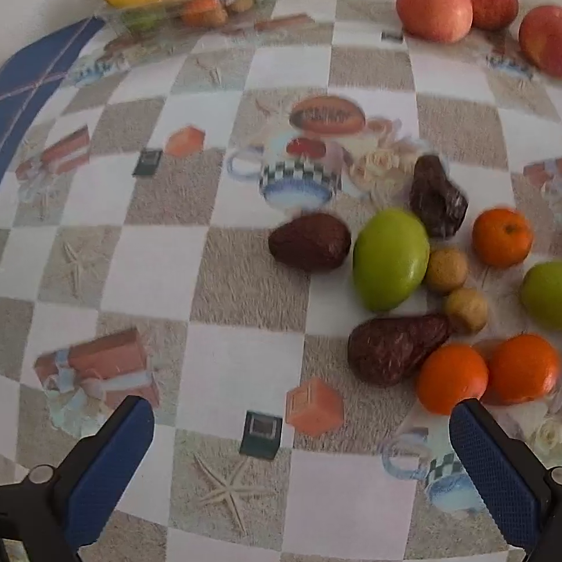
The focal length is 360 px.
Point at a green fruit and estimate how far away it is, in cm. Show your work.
Position in the image: (391, 248)
Edge pixels: (391, 208), (391, 308)
Apparent span = 308 - 208 = 100 px
Physical span: about 5.2 cm
Distance from the camera = focal length * physical span / apparent span = 360 * 5.2 / 100 = 18.7 cm
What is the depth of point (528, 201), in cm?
20.7
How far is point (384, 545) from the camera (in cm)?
15.5
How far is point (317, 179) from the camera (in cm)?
22.5
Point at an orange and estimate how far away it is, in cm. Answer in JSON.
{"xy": [455, 373], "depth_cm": 15.1}
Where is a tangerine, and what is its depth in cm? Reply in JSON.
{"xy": [503, 234], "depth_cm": 17.4}
